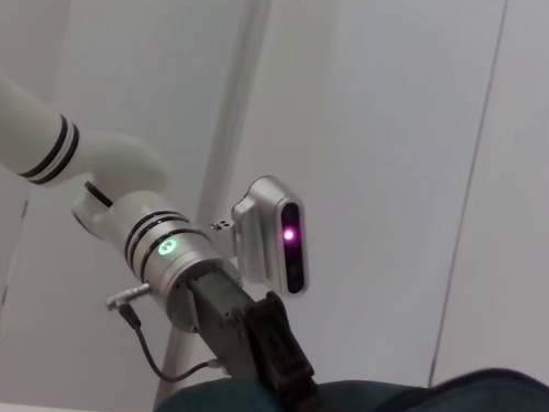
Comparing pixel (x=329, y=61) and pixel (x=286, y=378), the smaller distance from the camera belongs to pixel (x=286, y=378).
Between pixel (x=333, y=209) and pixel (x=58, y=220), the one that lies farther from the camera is pixel (x=58, y=220).
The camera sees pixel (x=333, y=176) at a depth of 1022 mm.
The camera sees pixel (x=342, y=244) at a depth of 966 mm.
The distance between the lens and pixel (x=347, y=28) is 1065 mm.
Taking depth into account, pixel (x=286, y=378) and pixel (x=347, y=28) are 776 mm apart.
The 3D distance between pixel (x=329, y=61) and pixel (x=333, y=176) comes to 208 mm.
